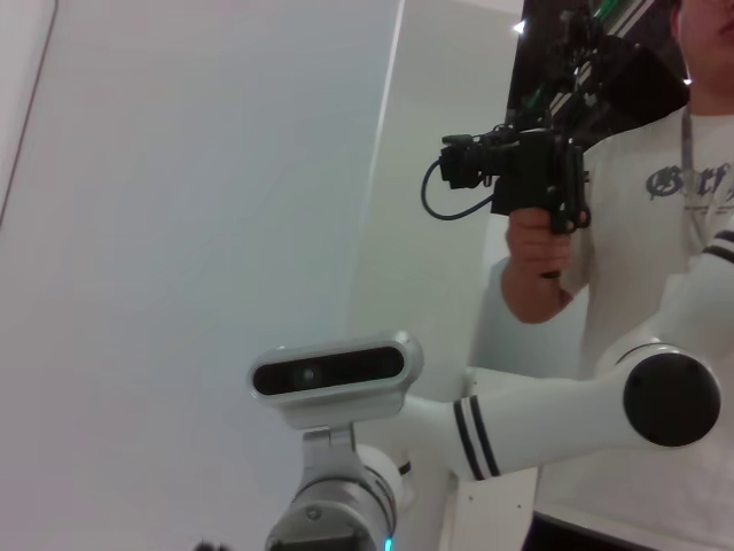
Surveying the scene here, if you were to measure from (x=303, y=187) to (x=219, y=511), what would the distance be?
36.9 cm

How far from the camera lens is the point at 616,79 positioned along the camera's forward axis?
3.825 ft

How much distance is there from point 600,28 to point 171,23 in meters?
0.736

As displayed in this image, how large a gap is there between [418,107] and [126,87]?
123.1cm

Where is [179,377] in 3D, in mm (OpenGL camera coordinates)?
(-197, -107, -770)

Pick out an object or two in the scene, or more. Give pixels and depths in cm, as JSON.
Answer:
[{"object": "person", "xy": [642, 230], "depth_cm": 94.8}]

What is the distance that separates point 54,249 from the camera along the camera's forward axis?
2.553 ft

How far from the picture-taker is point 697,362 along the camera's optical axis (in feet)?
1.467

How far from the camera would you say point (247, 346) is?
2.557 feet

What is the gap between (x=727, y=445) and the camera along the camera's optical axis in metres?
0.807

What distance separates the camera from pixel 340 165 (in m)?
0.811

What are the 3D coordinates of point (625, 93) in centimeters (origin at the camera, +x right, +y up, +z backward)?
(44.0, 30.8, -116.7)

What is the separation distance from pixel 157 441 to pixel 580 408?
47.5 cm

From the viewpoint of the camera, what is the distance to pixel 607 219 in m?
1.003

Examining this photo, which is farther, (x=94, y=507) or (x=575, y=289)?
(x=575, y=289)

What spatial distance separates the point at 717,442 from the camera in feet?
2.662
